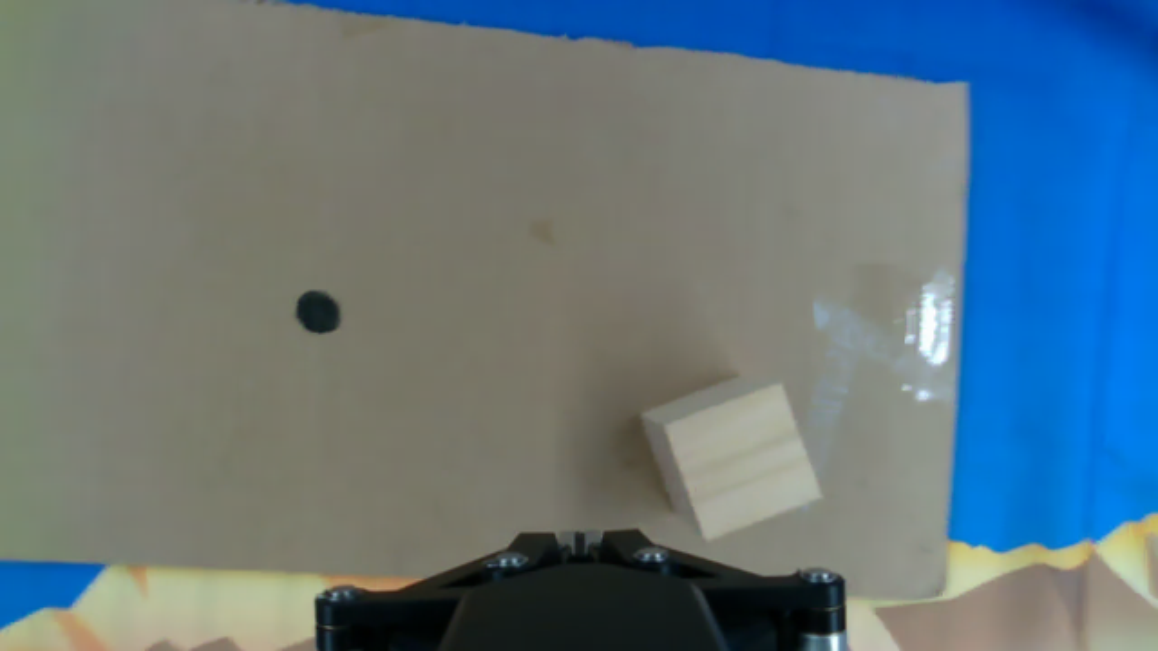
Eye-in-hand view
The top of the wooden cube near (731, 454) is 7 centimeters above the tabletop.
